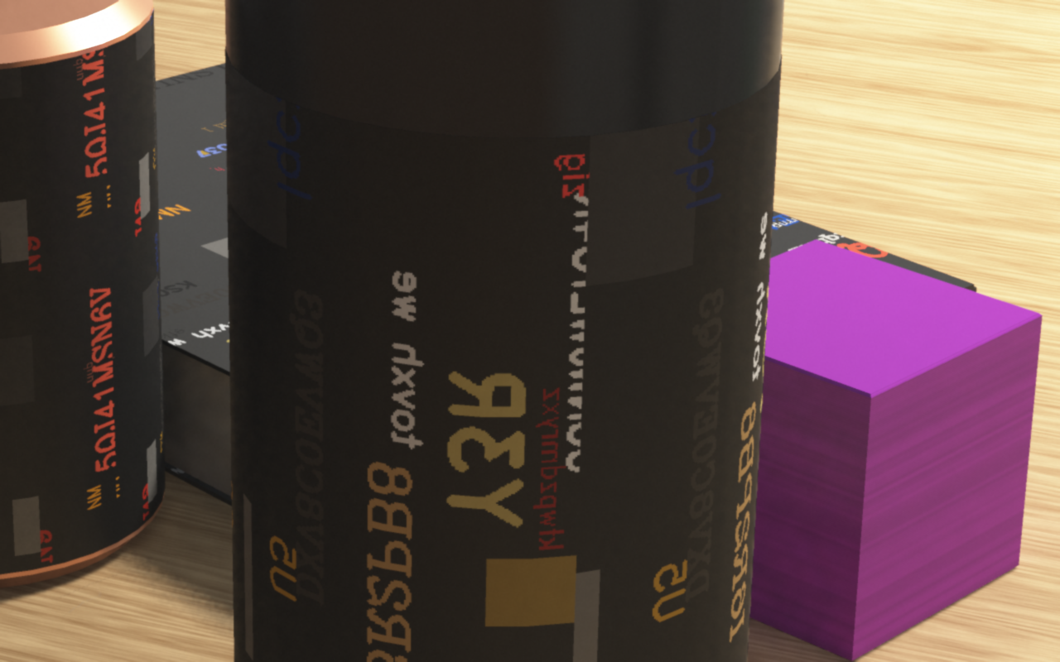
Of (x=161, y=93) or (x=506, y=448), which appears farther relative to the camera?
(x=161, y=93)

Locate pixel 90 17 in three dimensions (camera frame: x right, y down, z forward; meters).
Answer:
(-0.080, -0.057, 0.573)

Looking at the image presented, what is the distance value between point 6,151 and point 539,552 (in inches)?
7.21

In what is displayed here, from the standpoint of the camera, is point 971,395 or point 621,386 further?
point 971,395

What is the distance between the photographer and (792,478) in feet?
1.91

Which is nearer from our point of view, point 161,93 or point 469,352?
point 469,352

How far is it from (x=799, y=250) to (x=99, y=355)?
14.0cm

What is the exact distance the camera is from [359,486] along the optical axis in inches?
16.64

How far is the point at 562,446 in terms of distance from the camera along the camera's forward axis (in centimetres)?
41.6

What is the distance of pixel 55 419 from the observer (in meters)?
0.59

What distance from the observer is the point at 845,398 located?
0.57 m

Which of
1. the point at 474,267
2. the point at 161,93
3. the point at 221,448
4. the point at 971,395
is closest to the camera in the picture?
the point at 474,267

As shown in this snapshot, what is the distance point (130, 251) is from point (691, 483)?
194 millimetres

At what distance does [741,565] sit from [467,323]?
0.214ft

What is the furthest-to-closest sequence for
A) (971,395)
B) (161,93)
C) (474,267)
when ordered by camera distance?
(161,93) → (971,395) → (474,267)

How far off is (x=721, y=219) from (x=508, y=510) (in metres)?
0.05

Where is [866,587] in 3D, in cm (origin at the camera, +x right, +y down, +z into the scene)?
(6.2, 4.7, 58.0)

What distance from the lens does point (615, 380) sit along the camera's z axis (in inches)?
16.34

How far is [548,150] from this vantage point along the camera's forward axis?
399mm

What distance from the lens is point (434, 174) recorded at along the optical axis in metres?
0.40

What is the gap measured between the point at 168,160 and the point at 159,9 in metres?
0.21

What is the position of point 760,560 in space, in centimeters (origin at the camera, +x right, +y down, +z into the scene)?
(4.3, 4.3, 59.2)

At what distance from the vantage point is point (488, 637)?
1.399 feet
